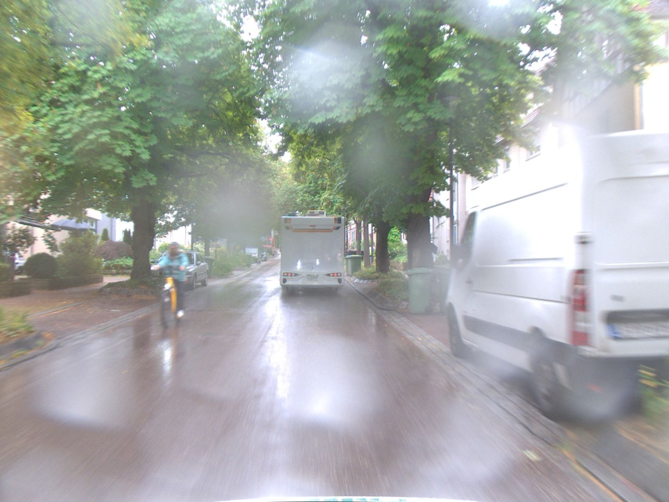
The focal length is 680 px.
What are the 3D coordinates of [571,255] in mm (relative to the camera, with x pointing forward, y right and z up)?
(5821, 2031, -39)

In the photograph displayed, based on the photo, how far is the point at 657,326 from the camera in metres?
5.60

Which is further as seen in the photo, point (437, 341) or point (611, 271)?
point (437, 341)

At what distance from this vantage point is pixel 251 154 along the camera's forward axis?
85.4 ft

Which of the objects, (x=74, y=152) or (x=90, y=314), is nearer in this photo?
(x=90, y=314)

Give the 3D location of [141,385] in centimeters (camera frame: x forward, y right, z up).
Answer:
(780, -224, -148)

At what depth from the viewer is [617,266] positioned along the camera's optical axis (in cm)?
564

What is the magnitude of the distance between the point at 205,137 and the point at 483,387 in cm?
1949

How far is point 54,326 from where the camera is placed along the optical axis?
1317cm

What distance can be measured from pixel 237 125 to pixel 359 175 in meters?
6.93

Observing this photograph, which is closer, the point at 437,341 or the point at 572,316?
the point at 572,316

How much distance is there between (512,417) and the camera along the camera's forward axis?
6626 mm

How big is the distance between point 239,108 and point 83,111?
650 cm

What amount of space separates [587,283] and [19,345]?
26.2ft

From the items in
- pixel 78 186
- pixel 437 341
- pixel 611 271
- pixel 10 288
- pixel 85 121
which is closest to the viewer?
pixel 611 271

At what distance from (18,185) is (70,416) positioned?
12884 millimetres

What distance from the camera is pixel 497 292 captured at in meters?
8.02

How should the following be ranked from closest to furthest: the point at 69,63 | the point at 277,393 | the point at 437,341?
the point at 277,393 → the point at 69,63 → the point at 437,341

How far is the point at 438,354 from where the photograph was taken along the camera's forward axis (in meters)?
10.3

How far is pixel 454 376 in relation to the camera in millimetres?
8290

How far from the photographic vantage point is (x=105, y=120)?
17.1 meters

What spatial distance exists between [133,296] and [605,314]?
57.3 feet

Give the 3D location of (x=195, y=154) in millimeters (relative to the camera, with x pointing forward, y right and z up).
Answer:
(25524, -5279, 3509)
